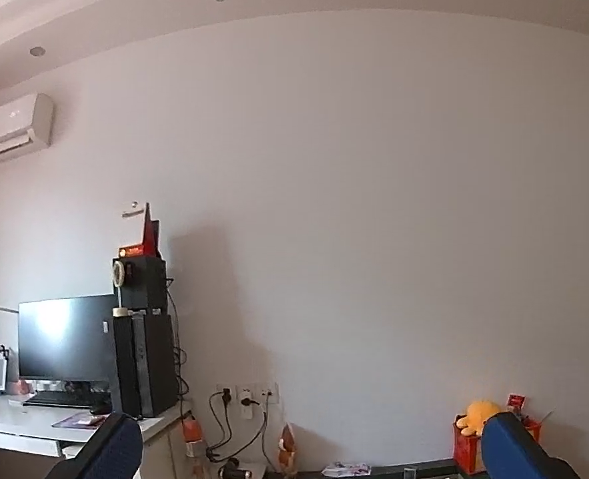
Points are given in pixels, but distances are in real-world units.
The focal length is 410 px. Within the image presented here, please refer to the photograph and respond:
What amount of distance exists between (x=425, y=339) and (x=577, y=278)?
816mm

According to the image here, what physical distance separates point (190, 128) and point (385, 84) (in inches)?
36.68

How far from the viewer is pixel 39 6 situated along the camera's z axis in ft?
5.166

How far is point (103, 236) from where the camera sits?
1.778m

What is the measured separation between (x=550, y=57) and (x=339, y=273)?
1.713 metres

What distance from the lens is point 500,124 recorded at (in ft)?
5.721

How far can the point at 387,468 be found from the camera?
1.449 meters

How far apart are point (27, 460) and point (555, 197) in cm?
297.8

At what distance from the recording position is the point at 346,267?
1.655 m

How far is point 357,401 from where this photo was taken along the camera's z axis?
154.2cm

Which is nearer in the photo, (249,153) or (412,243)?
(412,243)

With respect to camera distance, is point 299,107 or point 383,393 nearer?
point 383,393

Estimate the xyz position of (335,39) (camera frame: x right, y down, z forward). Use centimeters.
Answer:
(19.3, -101.6, 189.3)

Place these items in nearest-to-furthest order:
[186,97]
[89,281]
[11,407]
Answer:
[11,407] < [89,281] < [186,97]

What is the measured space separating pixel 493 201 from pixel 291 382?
117.5 cm

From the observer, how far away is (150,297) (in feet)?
4.743

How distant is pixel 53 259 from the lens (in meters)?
1.784

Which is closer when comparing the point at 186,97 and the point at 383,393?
the point at 383,393

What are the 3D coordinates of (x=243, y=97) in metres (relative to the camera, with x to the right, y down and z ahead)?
(-0.239, -0.674, 1.858)

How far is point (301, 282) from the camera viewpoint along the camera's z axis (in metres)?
1.656

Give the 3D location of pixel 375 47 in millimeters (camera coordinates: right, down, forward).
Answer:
(390, -966, 1867)

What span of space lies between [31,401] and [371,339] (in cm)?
151.0

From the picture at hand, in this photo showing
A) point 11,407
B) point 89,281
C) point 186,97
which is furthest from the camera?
point 186,97
